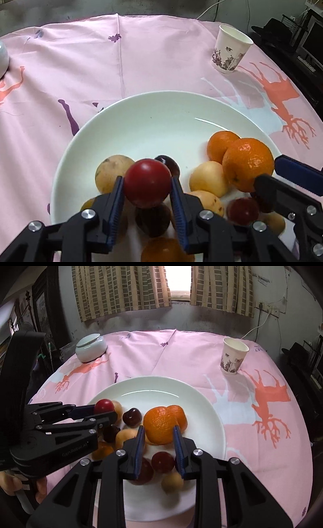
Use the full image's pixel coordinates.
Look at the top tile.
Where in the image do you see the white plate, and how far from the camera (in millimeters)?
(146, 125), 207 millimeters

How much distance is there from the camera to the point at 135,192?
0.104 meters

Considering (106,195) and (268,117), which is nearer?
(106,195)

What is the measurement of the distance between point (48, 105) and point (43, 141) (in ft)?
0.196

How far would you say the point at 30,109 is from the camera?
209 mm

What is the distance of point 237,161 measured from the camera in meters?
0.136

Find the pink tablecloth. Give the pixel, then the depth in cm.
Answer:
(88, 66), 28.2 cm

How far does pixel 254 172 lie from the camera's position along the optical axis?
0.126 meters

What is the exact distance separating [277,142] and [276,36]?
1034 millimetres

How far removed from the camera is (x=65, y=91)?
235 millimetres

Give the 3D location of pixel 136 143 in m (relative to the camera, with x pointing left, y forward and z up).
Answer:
(0.027, 0.197, -0.013)

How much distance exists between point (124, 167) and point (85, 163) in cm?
4.3

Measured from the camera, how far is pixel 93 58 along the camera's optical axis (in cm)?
29.8

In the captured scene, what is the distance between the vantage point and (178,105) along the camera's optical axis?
222 millimetres

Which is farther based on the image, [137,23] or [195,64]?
[137,23]

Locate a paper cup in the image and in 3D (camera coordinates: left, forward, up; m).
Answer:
(232, 48), at (-0.132, 0.290, 0.150)

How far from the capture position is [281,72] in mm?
382

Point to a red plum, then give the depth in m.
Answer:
[147, 188], 0.103 m

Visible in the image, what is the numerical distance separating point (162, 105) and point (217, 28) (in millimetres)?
425

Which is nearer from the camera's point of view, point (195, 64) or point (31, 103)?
point (31, 103)

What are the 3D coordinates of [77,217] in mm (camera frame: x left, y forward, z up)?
(39, 71, -41)
